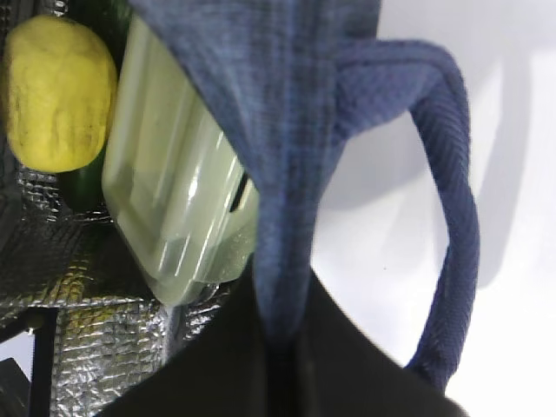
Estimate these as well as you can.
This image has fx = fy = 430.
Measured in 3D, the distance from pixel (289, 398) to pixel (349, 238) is thirteen centimetres.
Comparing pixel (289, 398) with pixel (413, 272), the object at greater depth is pixel (413, 272).
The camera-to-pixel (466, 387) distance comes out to nineteen centimetres.
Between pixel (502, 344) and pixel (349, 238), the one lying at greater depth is pixel (349, 238).
